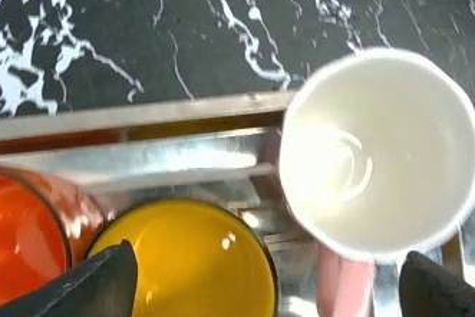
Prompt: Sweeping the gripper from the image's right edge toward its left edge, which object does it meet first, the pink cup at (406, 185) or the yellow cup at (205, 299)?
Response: the pink cup

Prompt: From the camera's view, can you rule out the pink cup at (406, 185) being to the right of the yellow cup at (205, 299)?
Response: no

